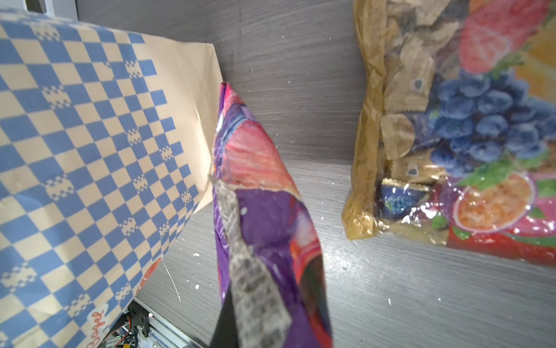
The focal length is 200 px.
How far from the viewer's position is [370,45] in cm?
16.4

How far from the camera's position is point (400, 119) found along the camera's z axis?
0.148 metres

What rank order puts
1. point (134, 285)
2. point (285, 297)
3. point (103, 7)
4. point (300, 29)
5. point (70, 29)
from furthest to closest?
point (103, 7), point (300, 29), point (134, 285), point (70, 29), point (285, 297)

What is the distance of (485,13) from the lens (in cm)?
11.9

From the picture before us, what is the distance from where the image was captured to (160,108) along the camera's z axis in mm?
180

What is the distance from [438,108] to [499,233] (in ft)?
0.259

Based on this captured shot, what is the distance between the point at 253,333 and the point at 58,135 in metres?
0.163

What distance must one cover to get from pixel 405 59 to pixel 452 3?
32 mm

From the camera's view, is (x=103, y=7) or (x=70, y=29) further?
(x=103, y=7)

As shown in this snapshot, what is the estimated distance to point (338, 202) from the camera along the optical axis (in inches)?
8.94

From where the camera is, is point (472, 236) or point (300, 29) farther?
point (300, 29)

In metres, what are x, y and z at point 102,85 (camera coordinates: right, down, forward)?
(-0.132, -0.062, 0.142)

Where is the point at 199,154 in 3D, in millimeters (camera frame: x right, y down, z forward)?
(-87, -20, 216)

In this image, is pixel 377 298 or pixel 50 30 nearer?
pixel 50 30

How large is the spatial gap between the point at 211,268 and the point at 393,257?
0.269 meters

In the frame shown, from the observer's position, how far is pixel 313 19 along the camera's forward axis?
0.693ft

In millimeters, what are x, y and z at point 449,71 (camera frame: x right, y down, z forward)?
(104, -58, 129)

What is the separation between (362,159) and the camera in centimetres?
17.8

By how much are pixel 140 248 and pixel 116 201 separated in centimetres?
4.5

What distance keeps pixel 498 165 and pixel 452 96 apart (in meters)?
0.045

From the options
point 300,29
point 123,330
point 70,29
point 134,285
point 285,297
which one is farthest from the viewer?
point 123,330

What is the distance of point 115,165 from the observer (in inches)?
5.81

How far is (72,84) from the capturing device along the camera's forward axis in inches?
5.00
